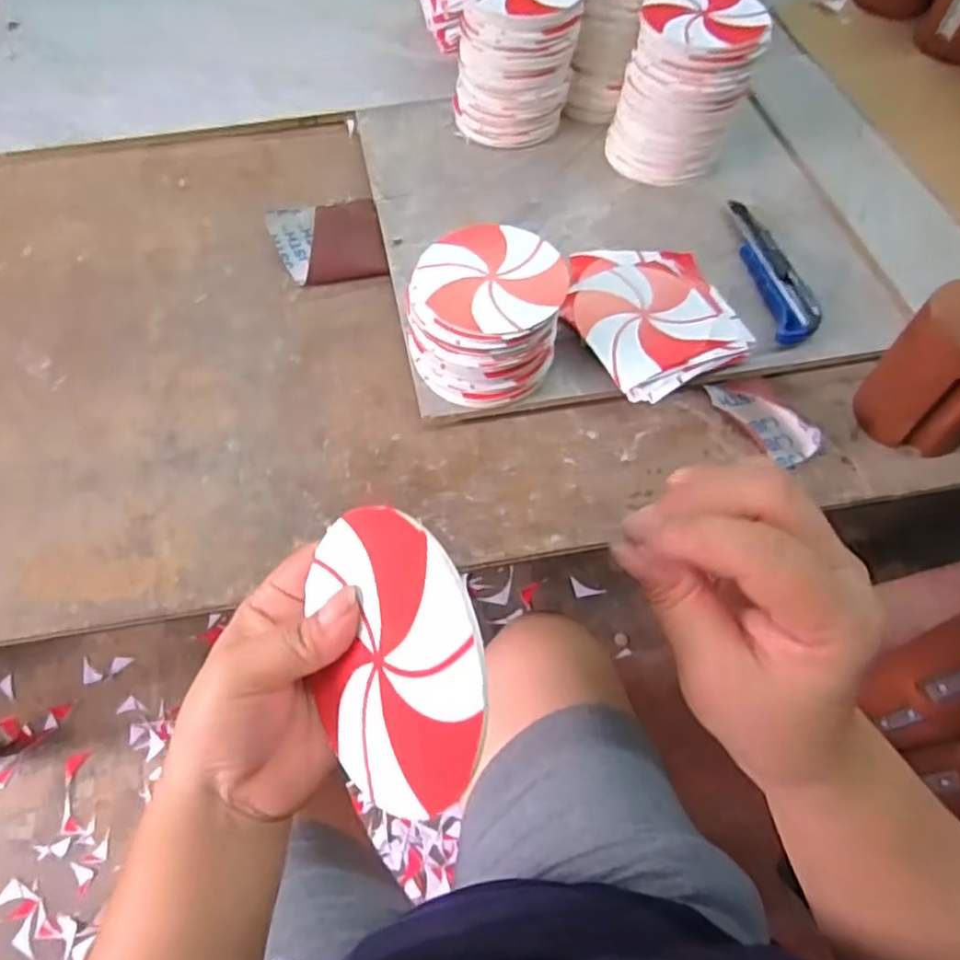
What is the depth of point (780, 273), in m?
0.57
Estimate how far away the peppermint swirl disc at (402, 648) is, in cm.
23.0
